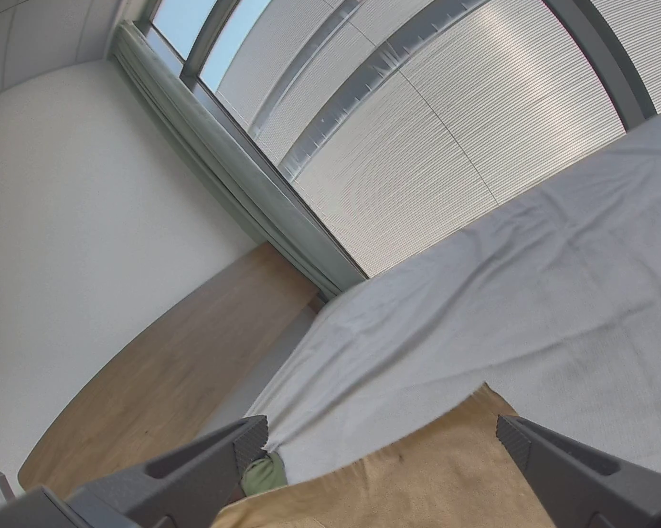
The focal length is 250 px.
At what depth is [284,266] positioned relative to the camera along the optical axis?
4.330 feet

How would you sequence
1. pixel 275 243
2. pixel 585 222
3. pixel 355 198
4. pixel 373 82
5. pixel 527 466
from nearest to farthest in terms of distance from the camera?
1. pixel 527 466
2. pixel 585 222
3. pixel 373 82
4. pixel 355 198
5. pixel 275 243

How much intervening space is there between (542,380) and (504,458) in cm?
9.4

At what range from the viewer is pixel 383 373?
16.74 inches

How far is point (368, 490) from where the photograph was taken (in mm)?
212

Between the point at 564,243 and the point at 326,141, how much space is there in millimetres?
1009

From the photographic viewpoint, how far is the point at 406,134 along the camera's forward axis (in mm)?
894

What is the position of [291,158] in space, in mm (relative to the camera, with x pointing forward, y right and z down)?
(1204, -202, -518)

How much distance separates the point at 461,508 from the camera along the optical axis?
0.437ft

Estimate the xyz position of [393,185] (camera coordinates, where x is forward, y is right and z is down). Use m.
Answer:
(1.009, 0.255, -0.337)

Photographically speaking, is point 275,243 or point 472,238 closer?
point 472,238

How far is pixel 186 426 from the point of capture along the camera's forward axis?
70.2 cm

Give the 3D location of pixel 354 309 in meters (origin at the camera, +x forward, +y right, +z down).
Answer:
(0.910, 0.086, 0.170)

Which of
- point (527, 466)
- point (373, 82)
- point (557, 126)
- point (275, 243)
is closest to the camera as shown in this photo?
point (527, 466)

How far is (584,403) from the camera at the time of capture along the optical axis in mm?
124

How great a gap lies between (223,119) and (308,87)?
0.540 metres

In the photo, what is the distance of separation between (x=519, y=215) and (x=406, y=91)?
64.2cm

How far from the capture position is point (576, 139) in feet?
1.865

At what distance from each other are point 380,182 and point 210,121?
913 millimetres

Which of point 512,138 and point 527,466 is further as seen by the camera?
point 512,138

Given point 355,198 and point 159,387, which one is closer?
point 159,387

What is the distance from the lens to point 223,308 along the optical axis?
3.370ft

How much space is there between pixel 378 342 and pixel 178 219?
3.800ft
